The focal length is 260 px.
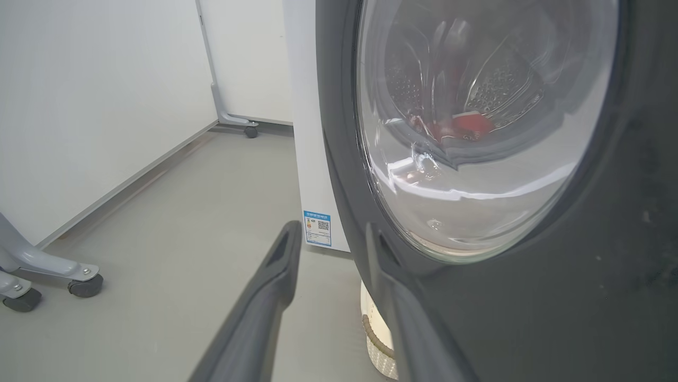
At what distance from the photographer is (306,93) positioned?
1.310 ft

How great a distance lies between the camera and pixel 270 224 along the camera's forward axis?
25.54 inches

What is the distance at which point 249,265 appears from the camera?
0.55m
